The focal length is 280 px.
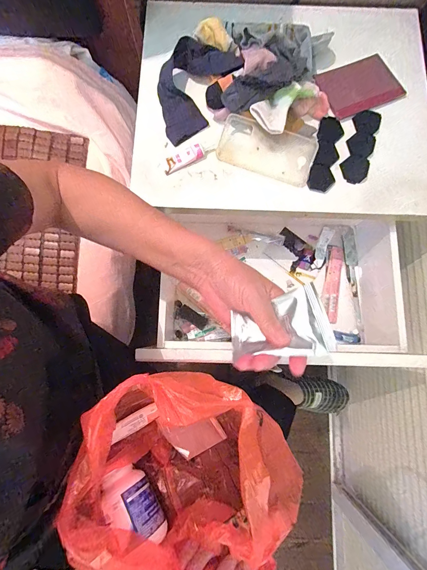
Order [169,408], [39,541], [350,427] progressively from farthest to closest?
1. [350,427]
2. [39,541]
3. [169,408]

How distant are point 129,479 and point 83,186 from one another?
352 mm

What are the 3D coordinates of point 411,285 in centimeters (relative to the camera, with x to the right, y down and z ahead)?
(45.6, 0.2, 65.2)

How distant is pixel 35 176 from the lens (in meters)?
0.304

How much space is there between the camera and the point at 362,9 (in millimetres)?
587

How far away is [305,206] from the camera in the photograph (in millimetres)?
501

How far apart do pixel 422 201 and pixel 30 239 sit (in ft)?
2.389

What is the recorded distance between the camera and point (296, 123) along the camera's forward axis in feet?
1.696

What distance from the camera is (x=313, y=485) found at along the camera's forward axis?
0.956m

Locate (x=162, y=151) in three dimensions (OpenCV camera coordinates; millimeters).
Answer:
(-91, -240, 509)

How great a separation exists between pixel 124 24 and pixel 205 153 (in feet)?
1.233

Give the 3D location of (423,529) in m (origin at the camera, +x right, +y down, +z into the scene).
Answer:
(0.438, 0.509, 0.592)

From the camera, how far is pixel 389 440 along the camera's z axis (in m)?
0.717

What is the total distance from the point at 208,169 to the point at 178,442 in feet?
1.441

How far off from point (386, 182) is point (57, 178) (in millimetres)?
522

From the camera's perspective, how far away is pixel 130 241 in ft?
1.094

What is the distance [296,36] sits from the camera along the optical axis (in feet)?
1.657

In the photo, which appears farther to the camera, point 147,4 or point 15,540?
point 147,4

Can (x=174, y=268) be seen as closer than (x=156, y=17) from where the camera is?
Yes

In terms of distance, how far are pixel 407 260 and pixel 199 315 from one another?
506 mm

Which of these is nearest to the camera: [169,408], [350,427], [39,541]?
[169,408]

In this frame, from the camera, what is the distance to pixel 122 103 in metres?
0.658

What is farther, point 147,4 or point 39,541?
point 147,4
